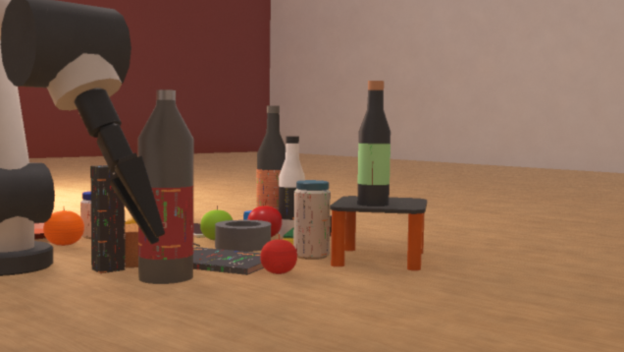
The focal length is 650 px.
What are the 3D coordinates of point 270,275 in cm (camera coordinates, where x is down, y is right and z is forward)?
(17.1, -7.1, 113.3)

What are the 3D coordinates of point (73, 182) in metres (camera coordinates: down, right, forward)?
(0.026, -0.969, 2.741)

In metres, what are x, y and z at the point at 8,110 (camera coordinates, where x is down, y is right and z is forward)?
(-0.113, -0.525, 1.176)

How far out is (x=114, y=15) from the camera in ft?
2.842

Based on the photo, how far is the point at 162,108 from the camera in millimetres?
1075

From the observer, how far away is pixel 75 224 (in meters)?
1.371

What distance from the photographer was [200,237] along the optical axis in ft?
4.908

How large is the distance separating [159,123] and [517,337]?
632mm

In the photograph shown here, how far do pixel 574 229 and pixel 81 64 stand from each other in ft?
4.289

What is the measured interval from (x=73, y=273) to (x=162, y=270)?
0.589 feet

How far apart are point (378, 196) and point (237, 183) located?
5.440ft

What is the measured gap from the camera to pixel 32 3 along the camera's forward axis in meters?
0.796

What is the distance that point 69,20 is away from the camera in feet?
2.669

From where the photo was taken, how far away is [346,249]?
135.4 cm

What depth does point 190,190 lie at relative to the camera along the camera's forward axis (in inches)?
43.00

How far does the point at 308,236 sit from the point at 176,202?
0.293 metres

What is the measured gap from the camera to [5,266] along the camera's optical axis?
3.676ft
